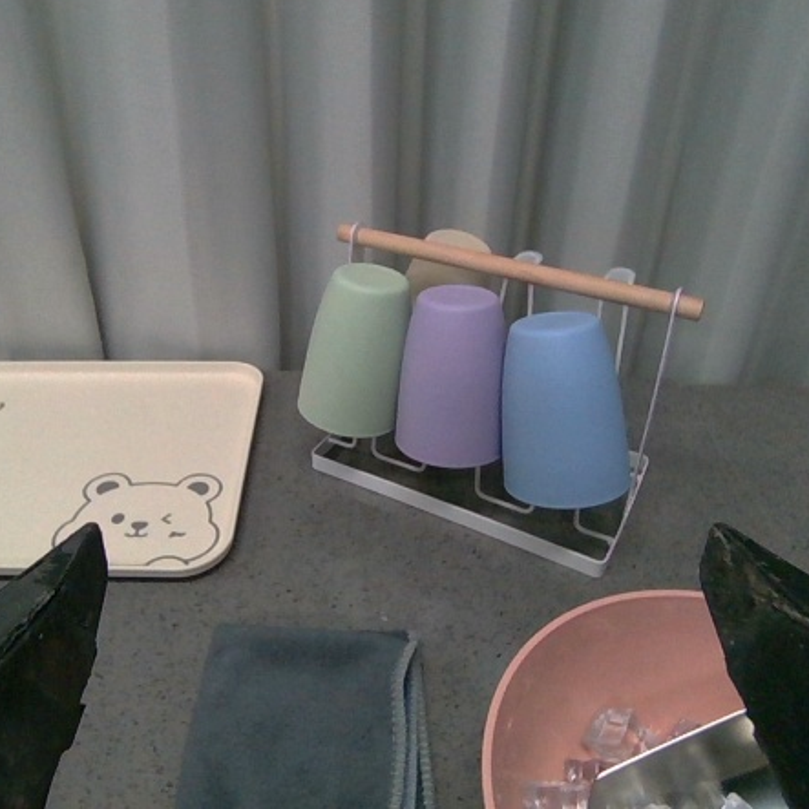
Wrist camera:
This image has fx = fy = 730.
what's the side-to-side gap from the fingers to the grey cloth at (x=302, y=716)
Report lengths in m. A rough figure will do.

Just about 0.02 meters left.

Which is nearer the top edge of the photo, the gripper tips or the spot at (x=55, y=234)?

The spot at (x=55, y=234) is nearer the top of the photo than the gripper tips.

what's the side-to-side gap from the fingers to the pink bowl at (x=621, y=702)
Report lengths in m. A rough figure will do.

Just about 0.13 meters right.

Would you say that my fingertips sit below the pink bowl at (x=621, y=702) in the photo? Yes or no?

No.

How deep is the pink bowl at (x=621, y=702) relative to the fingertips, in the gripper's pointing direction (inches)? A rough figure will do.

Still 6 inches.

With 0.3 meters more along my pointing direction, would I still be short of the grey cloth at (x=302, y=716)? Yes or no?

no

